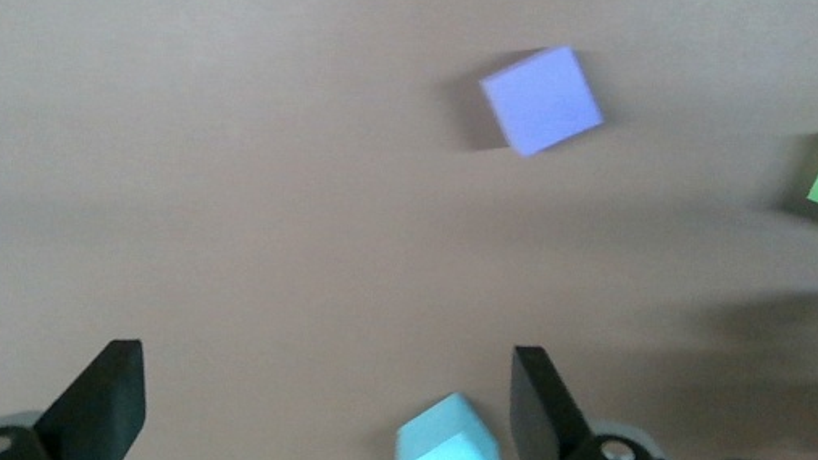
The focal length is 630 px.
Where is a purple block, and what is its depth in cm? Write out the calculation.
Location: (541, 97)
Edges: (498, 120), (585, 81)
Apparent span = sqrt((585 - 498)^2 + (120 - 81)^2) = 95 px
Physical span: about 6.5 cm
Distance from the camera = focal length * physical span / apparent span = 630 * 6.5 / 95 = 43.1 cm
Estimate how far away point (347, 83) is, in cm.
50.4
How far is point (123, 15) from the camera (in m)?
0.509
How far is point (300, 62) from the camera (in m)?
0.504
